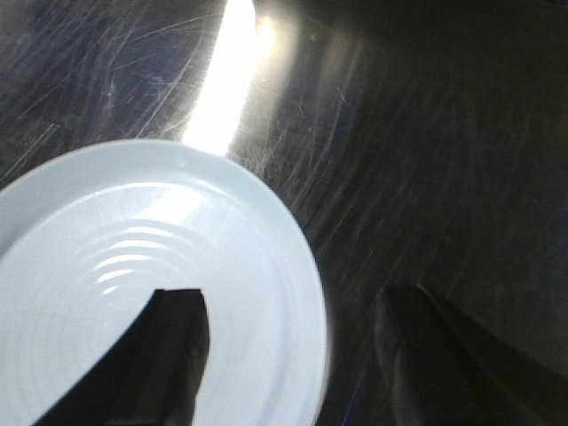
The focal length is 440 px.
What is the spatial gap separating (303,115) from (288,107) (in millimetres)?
12

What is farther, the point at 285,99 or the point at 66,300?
the point at 285,99

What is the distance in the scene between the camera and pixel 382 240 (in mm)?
216

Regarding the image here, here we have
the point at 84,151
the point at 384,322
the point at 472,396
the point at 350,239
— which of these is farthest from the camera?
the point at 84,151

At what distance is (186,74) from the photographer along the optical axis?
287 millimetres

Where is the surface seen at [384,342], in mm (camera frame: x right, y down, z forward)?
(23, 33, 102)

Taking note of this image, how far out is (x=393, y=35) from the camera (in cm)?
26.7

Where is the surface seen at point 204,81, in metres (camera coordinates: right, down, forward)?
(-0.051, -0.075, 0.281)

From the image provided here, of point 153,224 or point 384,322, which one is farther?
point 153,224

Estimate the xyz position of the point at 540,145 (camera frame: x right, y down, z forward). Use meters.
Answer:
(0.127, -0.027, 0.223)

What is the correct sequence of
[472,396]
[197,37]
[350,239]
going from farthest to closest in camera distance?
[197,37]
[350,239]
[472,396]

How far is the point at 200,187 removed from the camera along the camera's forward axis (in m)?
0.241

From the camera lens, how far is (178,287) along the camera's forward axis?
8.60 inches

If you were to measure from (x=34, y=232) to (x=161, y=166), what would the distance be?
0.251 feet

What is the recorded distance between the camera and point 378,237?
0.711 feet

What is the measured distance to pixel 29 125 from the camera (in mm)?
278

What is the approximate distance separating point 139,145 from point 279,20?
12.5 cm

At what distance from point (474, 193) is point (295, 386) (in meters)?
0.124

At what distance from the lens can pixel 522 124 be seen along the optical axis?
22.9cm

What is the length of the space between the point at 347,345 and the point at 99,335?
117mm

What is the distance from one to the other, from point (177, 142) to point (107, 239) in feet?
0.224

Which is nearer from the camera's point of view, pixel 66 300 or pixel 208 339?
pixel 208 339

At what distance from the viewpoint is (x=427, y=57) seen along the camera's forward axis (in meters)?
0.257
